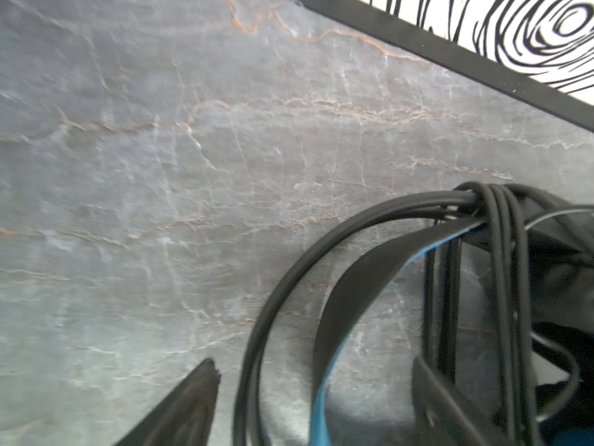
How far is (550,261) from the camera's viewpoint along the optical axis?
0.10 m

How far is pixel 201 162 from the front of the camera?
13.2 cm

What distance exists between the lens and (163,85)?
134mm

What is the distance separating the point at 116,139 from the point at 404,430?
0.21 meters

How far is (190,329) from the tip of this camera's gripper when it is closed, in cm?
6.5

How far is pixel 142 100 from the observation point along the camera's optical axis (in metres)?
0.13

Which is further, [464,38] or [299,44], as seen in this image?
[464,38]

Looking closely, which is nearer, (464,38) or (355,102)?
(355,102)

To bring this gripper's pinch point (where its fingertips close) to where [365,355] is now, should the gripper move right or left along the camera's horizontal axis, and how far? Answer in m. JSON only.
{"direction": "right", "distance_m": 0.031}

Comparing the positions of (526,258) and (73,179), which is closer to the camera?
(526,258)

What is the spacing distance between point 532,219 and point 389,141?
3.15 inches

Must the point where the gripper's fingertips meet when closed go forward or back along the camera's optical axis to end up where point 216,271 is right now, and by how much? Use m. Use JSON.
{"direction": "forward", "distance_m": 0.034}

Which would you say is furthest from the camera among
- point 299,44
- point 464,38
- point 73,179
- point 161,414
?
point 464,38

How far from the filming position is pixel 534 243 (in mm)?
96

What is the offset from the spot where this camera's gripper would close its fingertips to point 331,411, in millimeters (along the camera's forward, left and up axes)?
(34, -12, -40)

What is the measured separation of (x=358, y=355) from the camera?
0.13 meters

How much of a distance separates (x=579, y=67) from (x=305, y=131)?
0.23 metres

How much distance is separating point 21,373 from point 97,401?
0.03 metres

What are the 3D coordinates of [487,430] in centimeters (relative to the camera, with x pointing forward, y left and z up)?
(6.5, -5.4, -5.5)

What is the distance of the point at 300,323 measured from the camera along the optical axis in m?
0.13

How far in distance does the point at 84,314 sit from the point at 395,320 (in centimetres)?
15.3

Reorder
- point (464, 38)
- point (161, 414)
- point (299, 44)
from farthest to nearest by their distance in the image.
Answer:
point (464, 38), point (299, 44), point (161, 414)

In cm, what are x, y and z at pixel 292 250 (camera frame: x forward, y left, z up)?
(13.3, 0.2, -1.4)

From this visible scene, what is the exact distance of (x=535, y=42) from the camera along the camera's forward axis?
17.2 cm

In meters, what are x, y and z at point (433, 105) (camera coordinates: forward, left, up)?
(0.153, -0.087, 0.070)

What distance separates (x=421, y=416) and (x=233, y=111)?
0.489 ft

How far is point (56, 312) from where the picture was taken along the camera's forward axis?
0.387 ft
